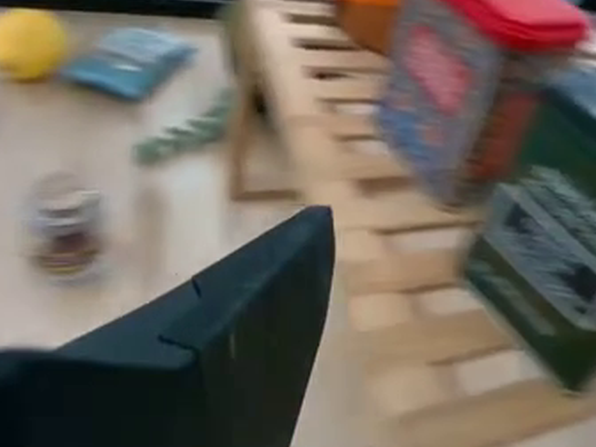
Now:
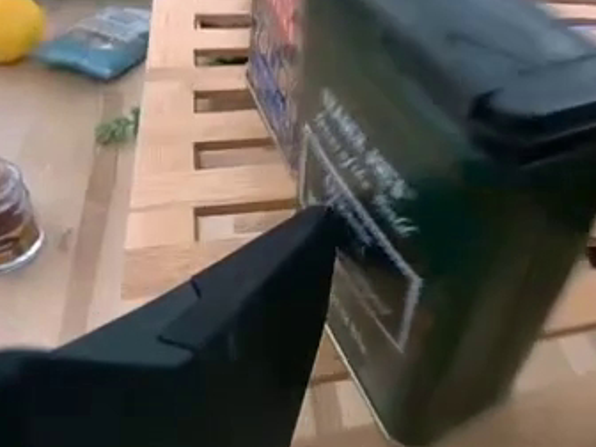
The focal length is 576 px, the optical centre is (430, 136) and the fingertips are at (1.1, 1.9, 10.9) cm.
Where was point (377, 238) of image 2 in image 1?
[584, 259]
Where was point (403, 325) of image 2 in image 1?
out of view
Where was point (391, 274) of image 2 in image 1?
[593, 281]
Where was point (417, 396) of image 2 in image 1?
[589, 357]
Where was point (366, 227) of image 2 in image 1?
[569, 252]
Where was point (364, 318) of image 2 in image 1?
[550, 309]
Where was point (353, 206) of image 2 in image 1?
[555, 238]
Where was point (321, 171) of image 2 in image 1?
[521, 214]
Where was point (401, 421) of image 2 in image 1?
[575, 374]
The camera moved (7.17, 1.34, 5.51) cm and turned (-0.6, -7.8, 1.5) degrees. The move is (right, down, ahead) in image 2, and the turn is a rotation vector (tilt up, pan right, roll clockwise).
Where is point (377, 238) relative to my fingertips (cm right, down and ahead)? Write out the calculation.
Match in image 1: (584, 259)
Lens distortion: small
With the camera's turn undone = (584, 259) rotated by (0.6, 7.8, -1.5) degrees = (675, 253)
Disparity in x = 675 − 377 = 298 px
Pixels from centre = 675 − 430 = 245 px
Depth = (focal length × move right − pixels from centre × move ahead) ÷ disparity = (576 × 7.17 − 245 × 5.51) ÷ 298 = (4129.92 − 1349.95) ÷ 298 = 2779.97 ÷ 298 = 9.3 cm
Right of the camera = (x − centre x) × depth ÷ focal length = (377 − 430) × 9.3 ÷ 576 = -0.9 cm
Down from the camera = (y − centre y) × depth ÷ focal length = (238 − 136) × 9.3 ÷ 576 = 1.6 cm
From the fingertips = (right, down, depth) − fingertips = (-0.9, 1.6, 9.3) − (1.1, 1.9, 10.9) = (-2.0, -0.3, -1.6) cm
Between the fingers? yes
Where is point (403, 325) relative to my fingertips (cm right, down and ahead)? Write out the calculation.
Match in image 1: out of view, so can't triangulate
Estimated depth ≈ 9.3 cm
Right of the camera = (x − centre x) × depth ÷ focal length = (403 − 430) × 9.3 ÷ 576 = -0.4 cm
Down from the camera = (y − centre y) × depth ÷ focal length = (325 − 136) × 9.3 ÷ 576 = 3.1 cm
From the fingertips = (right, down, depth) − fingertips = (-0.4, 3.1, 9.3) − (1.1, 1.9, 10.9) = (-1.5, 1.2, -1.6) cm
Between the fingers? yes
